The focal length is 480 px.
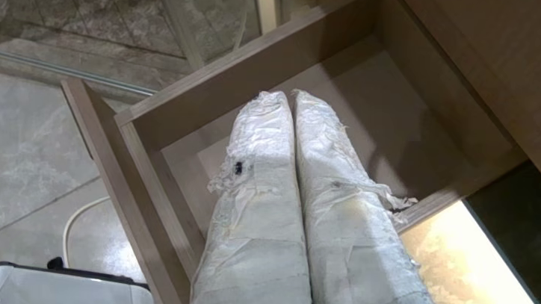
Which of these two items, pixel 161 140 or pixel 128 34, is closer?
pixel 161 140

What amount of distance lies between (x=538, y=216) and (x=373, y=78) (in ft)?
0.929

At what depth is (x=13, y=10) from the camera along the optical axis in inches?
41.74

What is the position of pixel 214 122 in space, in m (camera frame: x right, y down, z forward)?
(-0.083, -0.042, 0.690)

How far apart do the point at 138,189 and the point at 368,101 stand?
0.341 m

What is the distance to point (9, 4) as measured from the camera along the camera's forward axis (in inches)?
42.01

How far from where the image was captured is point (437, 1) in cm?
46.3

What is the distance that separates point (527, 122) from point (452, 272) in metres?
0.482

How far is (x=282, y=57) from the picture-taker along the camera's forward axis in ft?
2.081

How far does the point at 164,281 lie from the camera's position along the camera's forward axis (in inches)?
17.20

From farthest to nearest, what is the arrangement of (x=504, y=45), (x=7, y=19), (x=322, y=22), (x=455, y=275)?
(x=7, y=19) > (x=455, y=275) > (x=322, y=22) > (x=504, y=45)

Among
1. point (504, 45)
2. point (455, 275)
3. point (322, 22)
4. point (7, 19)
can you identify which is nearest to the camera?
point (504, 45)

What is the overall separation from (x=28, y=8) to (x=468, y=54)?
3.175 feet

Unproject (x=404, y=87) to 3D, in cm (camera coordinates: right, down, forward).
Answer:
(18.4, -8.9, 67.9)

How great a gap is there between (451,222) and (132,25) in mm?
748

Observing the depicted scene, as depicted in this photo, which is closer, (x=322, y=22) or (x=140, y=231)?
(x=140, y=231)

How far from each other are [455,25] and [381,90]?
22.5cm

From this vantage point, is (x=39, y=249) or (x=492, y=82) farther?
(x=39, y=249)

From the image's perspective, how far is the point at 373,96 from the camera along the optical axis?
67.8 centimetres

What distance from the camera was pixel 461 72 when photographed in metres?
0.510

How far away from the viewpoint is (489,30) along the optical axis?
1.367 ft

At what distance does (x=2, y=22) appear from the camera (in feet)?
3.458

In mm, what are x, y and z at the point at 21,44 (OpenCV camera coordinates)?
(-536, -230, 1003)
